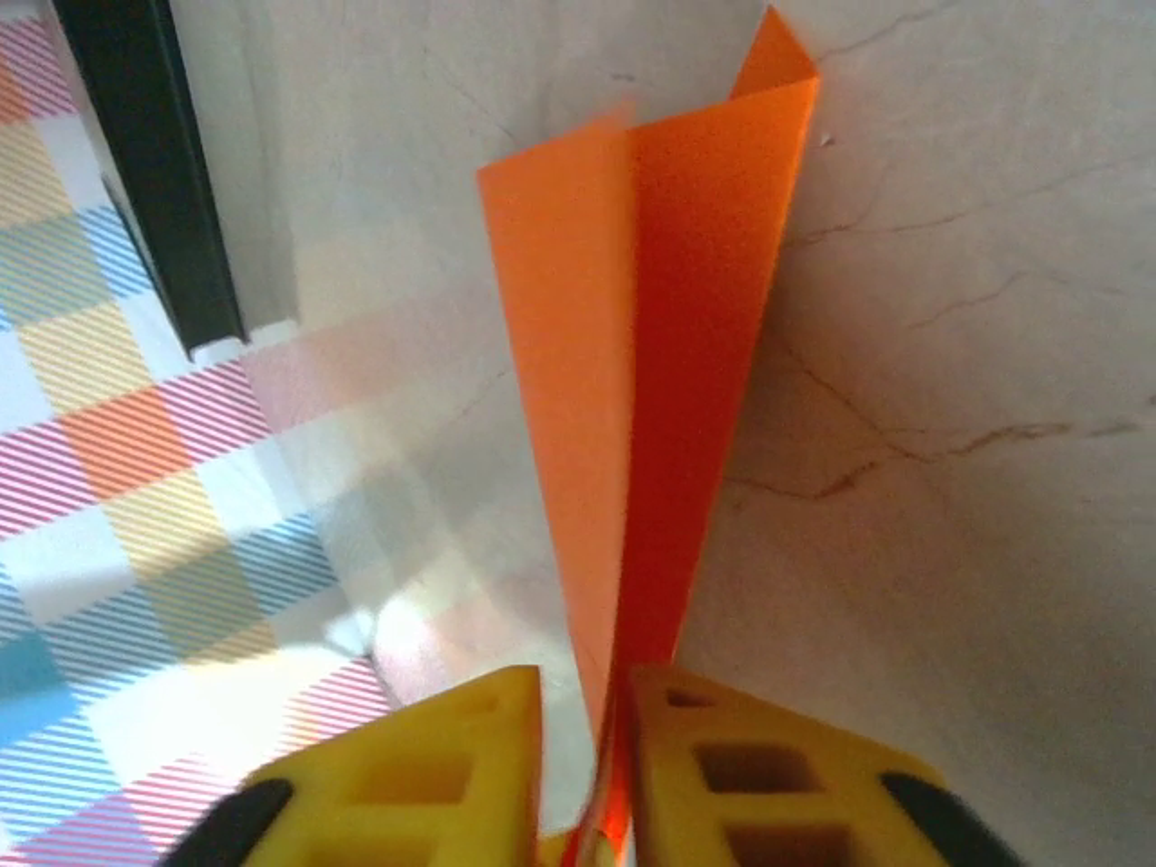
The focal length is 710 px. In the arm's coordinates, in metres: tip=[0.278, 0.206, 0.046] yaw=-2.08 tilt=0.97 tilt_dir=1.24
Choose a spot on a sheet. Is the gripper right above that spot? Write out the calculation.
Sheet: at (678, 362)
Where the gripper would land: (779, 580)
Error right in the picture ≈ -0.012 m
Error up in the picture ≈ 0.038 m
Picture right, in the arm's axes = (cos(yaw), sin(yaw)) = (cos(-2.08), sin(-2.08)) = (-0.487, -0.873)
Picture up, in the arm's axes = (-sin(yaw), cos(yaw)) = (0.873, -0.487)
Move = error right × picture right + error up × picture up = -0.012 × (-0.487, -0.873) + 0.038 × (0.873, -0.487) = (0.039, -0.008) m
Target = tip + move = (0.278, 0.206) + (0.039, -0.008) = (0.317, 0.198) m
Distance to move = √(0.039² + (-0.008)²) = 0.040 m
Lined up (within 0.02 m)? 0.040 ≥ 0.02, so no
